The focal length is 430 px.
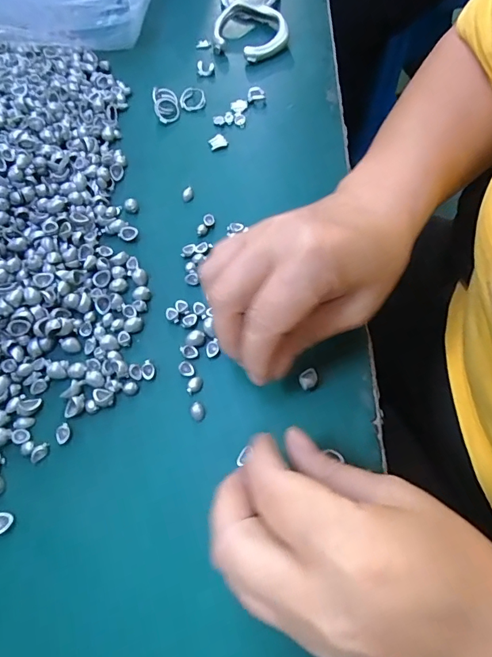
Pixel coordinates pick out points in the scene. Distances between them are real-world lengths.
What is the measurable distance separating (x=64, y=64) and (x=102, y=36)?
4.6 cm

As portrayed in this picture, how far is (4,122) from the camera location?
1.032 feet

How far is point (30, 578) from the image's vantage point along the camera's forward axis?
0.231 meters

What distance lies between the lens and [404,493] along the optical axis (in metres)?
0.186

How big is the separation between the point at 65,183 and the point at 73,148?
3.6 centimetres

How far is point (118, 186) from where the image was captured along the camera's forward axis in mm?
322

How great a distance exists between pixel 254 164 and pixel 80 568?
27.9cm

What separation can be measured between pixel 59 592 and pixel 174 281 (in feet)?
0.575

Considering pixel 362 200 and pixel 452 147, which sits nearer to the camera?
pixel 362 200

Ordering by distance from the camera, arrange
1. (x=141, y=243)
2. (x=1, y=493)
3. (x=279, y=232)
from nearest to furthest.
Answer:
(x=279, y=232), (x=1, y=493), (x=141, y=243)

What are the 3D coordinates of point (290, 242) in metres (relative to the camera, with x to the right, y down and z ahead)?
(0.021, -0.041, 0.197)

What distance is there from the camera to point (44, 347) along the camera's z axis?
27.4cm

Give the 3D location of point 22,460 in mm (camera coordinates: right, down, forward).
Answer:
(-123, 71, 252)

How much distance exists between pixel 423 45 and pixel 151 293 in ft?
3.354

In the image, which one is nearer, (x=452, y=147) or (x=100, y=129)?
(x=452, y=147)

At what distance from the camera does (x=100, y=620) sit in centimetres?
22.3

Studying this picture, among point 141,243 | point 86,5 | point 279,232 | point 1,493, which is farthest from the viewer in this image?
point 86,5

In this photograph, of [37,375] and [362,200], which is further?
[37,375]

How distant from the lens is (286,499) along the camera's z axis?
0.170 m

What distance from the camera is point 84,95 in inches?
13.75

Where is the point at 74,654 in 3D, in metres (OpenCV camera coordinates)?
(-0.078, 0.147, 0.218)

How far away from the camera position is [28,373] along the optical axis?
0.883 feet

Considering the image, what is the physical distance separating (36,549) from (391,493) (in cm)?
17.8
